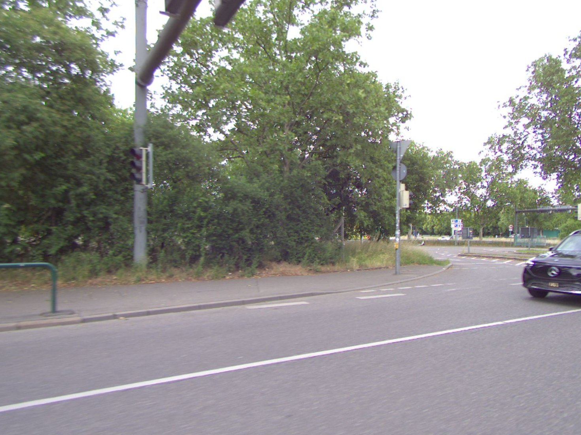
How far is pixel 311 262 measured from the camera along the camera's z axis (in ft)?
44.1

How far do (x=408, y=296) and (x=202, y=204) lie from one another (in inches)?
245

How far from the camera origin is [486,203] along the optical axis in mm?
59052

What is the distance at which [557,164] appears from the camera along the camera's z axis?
3343 cm

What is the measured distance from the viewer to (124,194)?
1118 cm

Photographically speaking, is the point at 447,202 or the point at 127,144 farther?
the point at 447,202

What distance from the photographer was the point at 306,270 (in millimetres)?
12981

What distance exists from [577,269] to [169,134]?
10.5 meters

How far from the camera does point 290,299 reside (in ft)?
28.5

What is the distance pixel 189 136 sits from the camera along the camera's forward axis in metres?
12.2

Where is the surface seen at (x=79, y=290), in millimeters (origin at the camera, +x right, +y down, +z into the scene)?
(-4717, 1571, 8537)

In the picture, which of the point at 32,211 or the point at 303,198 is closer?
the point at 32,211

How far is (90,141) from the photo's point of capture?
10.0m

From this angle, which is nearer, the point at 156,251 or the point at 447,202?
the point at 156,251

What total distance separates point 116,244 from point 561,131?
28717mm

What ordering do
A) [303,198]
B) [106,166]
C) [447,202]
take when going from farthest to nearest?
[447,202] > [303,198] > [106,166]

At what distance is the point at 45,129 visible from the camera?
8.60 m

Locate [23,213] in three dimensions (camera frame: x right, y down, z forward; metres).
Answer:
(-6.67, -0.09, 9.58)

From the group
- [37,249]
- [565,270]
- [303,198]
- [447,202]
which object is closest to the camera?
[565,270]

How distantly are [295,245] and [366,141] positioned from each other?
4636mm

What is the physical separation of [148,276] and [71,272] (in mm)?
1856

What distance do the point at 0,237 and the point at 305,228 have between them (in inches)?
352

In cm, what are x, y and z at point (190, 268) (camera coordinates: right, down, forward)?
(-296, 144, 1140)
